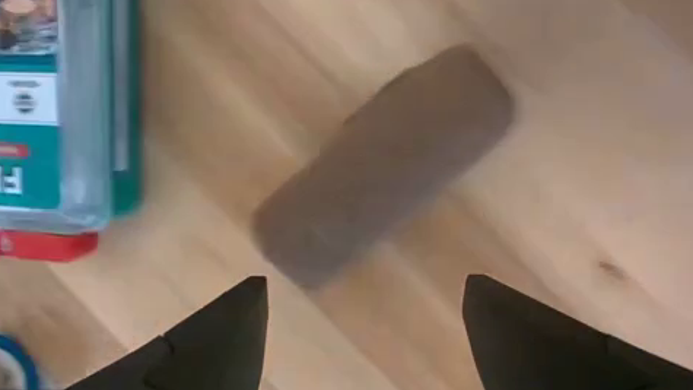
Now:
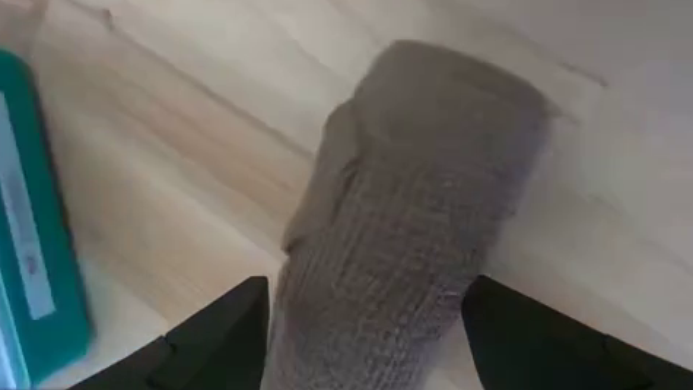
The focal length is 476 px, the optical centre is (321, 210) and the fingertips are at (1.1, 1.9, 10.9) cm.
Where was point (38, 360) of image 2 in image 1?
[116, 200]
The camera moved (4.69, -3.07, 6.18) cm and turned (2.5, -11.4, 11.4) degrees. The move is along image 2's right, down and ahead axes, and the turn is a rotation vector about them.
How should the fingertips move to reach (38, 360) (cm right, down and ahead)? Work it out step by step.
Match in image 1: (116, 200)
Lens distortion: small
With the camera's turn undone = (116, 200) rotated by (-2.5, 11.4, -11.4) degrees = (224, 250)
Disparity in x = 224 - 38 = 186 px
Pixels from centre = 224 - 321 = -97 px
Depth = (focal length * move right - pixels from centre * move ahead) / disparity = (476 * 4.69 - (-97) * 6.18) / 186 = (2232.44 - (-599.46)) / 186 = 2831.9 / 186 = 15.2 cm
Right of the camera = (x - centre x) * depth / focal length = (38 - 321) * 15.2 / 476 = -9.0 cm
Down from the camera = (y - centre y) * depth / focal length = (360 - 210) * 15.2 / 476 = 4.8 cm
From the fingertips = (right, down, depth) - fingertips = (-9.0, 4.8, 15.2) - (1.1, 1.9, 10.9) = (-10.1, 2.9, 4.3) cm
Between the fingers? no
